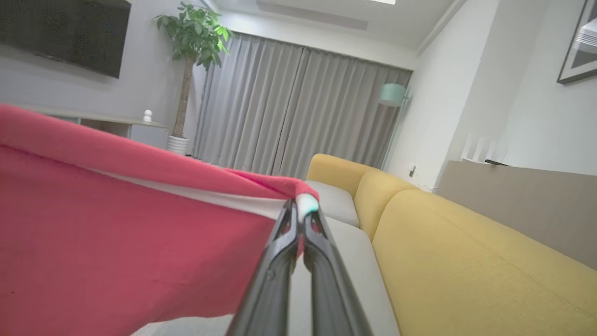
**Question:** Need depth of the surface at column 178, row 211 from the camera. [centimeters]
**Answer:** 15.6 cm

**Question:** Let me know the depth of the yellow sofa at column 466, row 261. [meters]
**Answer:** 0.526 m

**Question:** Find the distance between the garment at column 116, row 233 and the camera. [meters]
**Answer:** 0.147 m

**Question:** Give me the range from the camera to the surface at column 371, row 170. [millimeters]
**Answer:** 2378 mm

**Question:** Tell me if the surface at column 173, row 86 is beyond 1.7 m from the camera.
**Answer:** yes

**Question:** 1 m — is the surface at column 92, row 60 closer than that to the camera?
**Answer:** no

